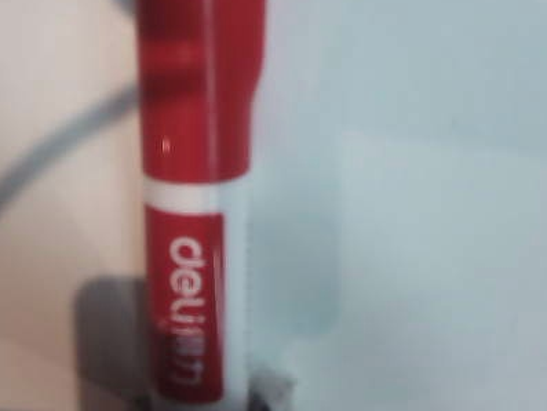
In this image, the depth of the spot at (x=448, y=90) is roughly 8.8 cm.
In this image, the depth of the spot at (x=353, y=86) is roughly 8.9 cm.
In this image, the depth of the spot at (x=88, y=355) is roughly 11.0 cm.
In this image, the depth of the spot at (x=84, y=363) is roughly 11.0 cm.
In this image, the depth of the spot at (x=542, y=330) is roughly 10.0 cm.
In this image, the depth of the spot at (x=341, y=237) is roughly 9.8 cm.
